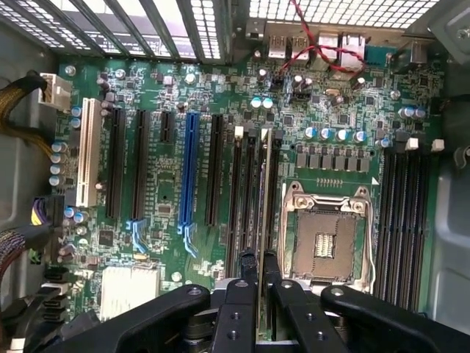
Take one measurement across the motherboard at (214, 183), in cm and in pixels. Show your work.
Real size ≈ 31.8 cm
Endpoints: (53, 189), (435, 176)
Size in pixels = √((435 − 53)² + (189 − 176)²) = 382 px
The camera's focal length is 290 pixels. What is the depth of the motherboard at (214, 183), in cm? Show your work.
Depth = focal length × real size ÷ size in pixels = 290 × 31.8 ÷ 382 = 24.1 cm
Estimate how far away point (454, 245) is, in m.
0.220
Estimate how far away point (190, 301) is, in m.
0.096
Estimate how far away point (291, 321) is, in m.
0.084
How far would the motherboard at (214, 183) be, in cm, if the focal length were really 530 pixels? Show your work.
Depth = focal length × real size ÷ size in pixels = 530 × 31.8 ÷ 382 = 44.1 cm
